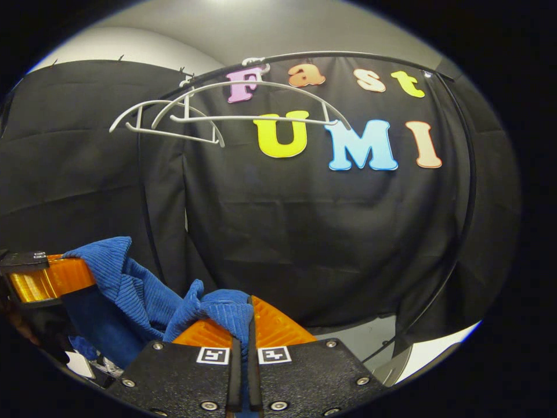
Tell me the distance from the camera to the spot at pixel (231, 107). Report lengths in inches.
39.4
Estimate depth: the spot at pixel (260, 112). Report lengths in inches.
38.2
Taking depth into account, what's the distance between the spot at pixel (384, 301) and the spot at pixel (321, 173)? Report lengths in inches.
37.8
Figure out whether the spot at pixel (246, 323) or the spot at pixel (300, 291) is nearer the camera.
spot at pixel (246, 323)
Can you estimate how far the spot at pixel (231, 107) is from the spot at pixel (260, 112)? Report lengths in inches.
8.3
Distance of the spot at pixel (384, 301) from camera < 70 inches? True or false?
True
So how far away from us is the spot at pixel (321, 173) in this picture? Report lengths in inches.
35.2
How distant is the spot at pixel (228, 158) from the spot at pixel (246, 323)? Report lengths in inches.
41.5
